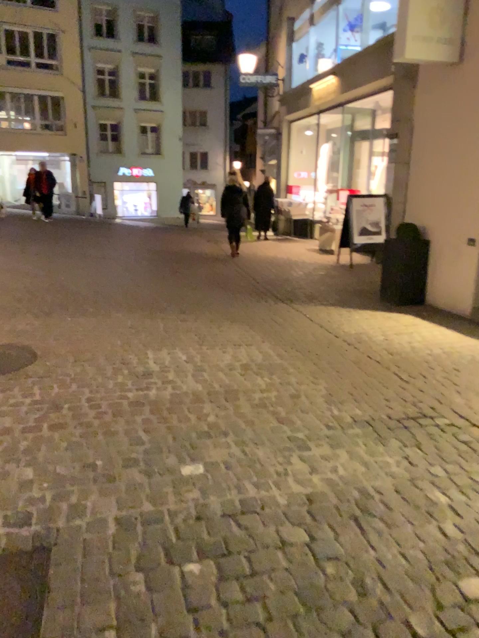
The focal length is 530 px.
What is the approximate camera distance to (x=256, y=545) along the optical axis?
1.86m

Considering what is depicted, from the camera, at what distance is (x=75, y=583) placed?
1662 millimetres

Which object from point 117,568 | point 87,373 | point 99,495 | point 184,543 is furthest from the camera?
point 87,373

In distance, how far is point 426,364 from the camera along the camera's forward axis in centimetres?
397

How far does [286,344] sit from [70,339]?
172cm

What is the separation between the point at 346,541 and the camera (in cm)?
191

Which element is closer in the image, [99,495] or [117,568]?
[117,568]

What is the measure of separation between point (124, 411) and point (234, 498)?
40.7 inches

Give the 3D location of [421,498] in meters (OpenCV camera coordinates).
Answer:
(0.77, 0.79, 2.21)

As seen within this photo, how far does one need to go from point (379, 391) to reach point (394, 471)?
1027mm

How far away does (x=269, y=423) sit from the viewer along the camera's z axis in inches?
112

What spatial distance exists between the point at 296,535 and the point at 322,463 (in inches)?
22.4

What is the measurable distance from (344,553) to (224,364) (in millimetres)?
2049

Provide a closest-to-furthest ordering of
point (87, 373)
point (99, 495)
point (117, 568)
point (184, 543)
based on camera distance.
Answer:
1. point (117, 568)
2. point (184, 543)
3. point (99, 495)
4. point (87, 373)

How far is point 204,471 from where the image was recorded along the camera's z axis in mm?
2346

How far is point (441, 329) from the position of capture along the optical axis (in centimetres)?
487

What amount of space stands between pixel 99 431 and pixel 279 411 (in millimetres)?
1003

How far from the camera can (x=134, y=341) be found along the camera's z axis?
4.14m

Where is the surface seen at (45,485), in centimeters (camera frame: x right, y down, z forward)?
(-81, 73, 220)

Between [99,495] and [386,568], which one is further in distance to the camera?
[99,495]

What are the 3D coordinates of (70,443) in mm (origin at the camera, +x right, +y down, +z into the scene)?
(-820, 641, 2557)

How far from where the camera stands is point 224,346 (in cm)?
416
